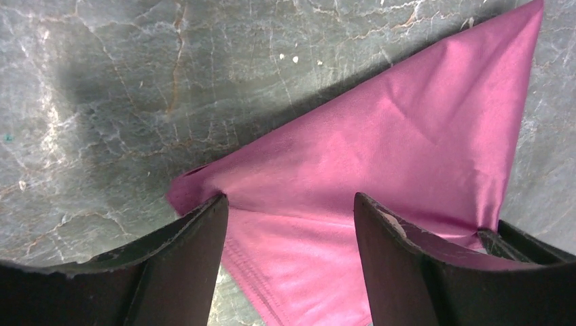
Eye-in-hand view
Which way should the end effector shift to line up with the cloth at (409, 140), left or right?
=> Right.
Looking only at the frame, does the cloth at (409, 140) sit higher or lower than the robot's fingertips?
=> Higher.
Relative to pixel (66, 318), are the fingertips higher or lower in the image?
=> Higher.
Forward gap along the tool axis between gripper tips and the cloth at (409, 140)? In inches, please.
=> Approximately 2.2 in.
